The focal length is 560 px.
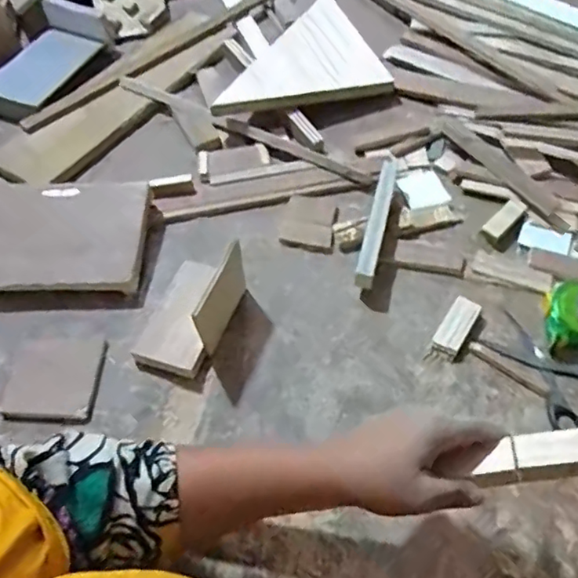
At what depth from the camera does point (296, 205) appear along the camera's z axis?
2.211 ft

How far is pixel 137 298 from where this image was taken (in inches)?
24.54

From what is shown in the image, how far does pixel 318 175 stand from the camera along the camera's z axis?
2.267 feet

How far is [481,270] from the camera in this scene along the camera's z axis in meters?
0.61

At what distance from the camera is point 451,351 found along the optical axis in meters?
0.56

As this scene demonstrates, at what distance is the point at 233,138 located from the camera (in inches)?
29.21

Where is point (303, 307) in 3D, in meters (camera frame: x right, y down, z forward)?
(0.016, 0.020, 0.605)

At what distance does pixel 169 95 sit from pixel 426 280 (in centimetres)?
45.3

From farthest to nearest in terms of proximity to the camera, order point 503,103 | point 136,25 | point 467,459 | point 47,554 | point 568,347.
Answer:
point 136,25, point 503,103, point 568,347, point 467,459, point 47,554

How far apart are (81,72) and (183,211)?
1.015ft

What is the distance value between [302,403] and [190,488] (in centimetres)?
19.6

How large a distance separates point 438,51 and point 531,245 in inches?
14.00

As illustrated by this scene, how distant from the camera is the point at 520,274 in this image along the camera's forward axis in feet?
2.01

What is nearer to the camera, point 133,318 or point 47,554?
point 47,554

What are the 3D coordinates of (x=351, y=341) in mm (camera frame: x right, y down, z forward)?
(65, 54, 574)

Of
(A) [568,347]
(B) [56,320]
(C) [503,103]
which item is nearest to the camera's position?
(A) [568,347]

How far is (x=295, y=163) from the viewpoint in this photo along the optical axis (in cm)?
70.1

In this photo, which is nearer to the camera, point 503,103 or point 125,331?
point 125,331

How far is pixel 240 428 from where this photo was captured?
1.752 ft

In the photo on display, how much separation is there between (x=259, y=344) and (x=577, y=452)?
31.4 centimetres

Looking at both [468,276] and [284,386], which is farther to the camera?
[468,276]

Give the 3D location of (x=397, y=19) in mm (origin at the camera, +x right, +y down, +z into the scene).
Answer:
(172, -426, 888)
